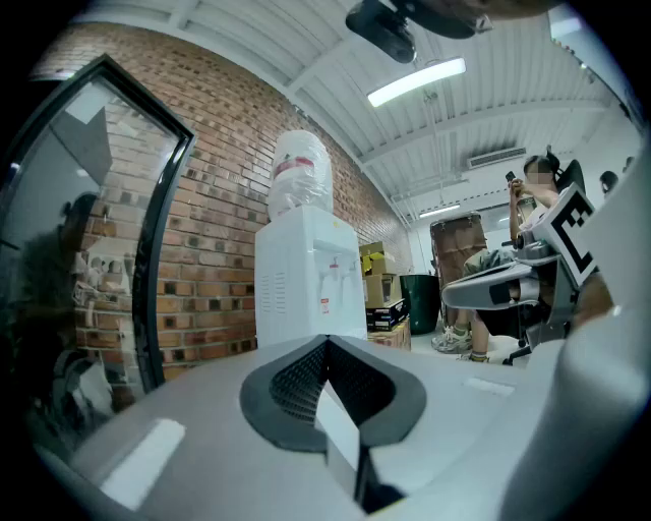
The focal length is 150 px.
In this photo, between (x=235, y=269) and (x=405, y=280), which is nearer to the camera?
(x=235, y=269)

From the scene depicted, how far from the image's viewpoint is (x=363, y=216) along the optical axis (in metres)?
1.860

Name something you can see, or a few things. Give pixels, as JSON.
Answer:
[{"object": "white ceiling", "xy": [255, 32]}]

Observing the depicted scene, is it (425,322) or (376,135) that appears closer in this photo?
(425,322)

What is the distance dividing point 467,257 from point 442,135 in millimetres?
2528

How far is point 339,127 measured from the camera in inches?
75.72

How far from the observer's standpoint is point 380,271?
1.003m

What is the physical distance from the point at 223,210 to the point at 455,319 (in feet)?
5.262

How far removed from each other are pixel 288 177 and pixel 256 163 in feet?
1.504

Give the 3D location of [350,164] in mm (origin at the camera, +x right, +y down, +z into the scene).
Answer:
(358, -1337, 1926)

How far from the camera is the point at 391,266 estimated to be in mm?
1111

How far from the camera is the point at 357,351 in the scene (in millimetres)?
78

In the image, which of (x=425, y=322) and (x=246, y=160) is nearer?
(x=246, y=160)

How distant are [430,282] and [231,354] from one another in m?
1.774

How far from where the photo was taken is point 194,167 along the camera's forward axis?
0.498 meters

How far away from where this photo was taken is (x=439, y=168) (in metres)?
2.757

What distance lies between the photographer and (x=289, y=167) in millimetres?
524

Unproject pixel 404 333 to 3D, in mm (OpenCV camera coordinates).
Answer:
(582, 537, 990)
